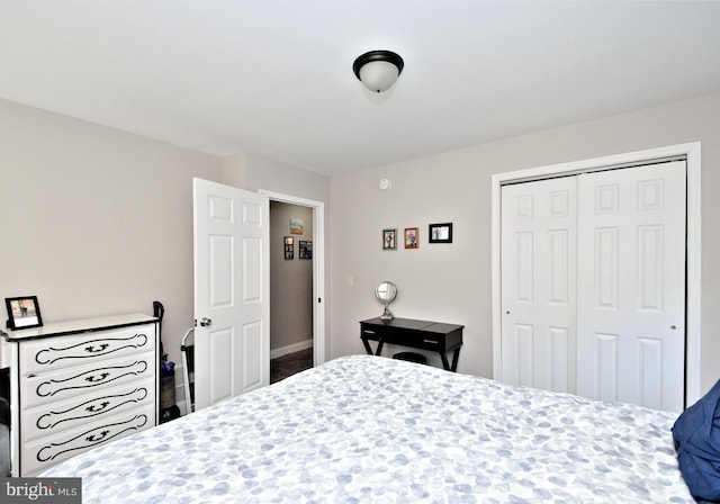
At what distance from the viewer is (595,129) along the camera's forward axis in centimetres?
262

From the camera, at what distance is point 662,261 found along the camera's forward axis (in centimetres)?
243

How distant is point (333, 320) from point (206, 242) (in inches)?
77.0

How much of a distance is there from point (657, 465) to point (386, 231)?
2950mm

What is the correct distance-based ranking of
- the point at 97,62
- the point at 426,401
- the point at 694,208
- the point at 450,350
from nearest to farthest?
the point at 426,401, the point at 97,62, the point at 694,208, the point at 450,350

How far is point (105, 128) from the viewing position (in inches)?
106

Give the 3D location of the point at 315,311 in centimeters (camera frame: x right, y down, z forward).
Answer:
(-54, 72, 413)

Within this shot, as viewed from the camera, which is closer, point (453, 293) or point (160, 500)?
point (160, 500)

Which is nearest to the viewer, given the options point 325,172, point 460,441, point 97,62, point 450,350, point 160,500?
point 160,500

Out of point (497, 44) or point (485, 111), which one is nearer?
point (497, 44)

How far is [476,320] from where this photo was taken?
10.5ft

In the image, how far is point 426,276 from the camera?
3.53m

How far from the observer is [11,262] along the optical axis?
2248 millimetres

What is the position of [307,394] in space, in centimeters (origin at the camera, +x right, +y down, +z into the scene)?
(-25, 68, 164)

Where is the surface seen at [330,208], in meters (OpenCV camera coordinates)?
(-0.37, -0.54, 4.26)

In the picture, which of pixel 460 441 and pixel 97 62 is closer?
pixel 460 441

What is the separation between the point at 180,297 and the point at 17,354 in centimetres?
125

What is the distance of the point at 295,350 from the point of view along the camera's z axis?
5.03m

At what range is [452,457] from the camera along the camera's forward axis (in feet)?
3.68

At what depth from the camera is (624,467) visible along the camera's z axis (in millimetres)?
1063

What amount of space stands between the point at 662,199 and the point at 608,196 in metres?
0.32

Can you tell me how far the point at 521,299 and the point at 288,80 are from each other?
2543 millimetres

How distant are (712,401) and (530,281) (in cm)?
197
